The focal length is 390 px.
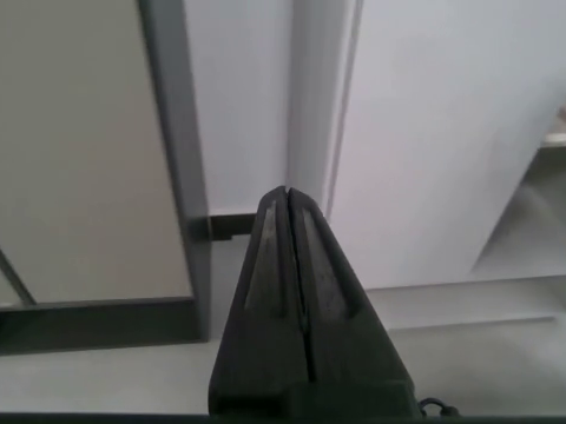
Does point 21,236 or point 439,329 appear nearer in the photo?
point 21,236

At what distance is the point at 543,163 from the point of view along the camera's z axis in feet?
1.982

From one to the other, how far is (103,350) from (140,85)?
1.294ft

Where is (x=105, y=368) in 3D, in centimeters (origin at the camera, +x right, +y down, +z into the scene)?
(-23.7, 20.8, 49.4)

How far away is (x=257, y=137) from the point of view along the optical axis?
1.831 ft

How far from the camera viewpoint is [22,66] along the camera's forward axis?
0.841 feet

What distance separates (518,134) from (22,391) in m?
0.626

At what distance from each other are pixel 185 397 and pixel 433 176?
15.32 inches

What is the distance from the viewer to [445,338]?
21.96 inches

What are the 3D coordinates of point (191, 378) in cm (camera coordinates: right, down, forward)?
(-12.0, 21.8, 49.2)

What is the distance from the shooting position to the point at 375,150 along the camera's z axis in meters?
0.346

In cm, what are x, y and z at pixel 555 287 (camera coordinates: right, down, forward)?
(40.0, 11.2, 59.1)

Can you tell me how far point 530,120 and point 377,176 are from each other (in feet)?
0.435

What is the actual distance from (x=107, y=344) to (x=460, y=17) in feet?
1.739

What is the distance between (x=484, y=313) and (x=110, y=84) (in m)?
0.564

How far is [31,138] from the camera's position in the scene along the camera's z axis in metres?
0.294

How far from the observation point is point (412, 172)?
1.207 ft

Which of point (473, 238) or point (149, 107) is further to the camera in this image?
point (473, 238)

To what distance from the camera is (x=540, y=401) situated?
50.5 centimetres

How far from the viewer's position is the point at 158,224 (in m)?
0.371

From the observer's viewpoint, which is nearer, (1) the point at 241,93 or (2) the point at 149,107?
(2) the point at 149,107
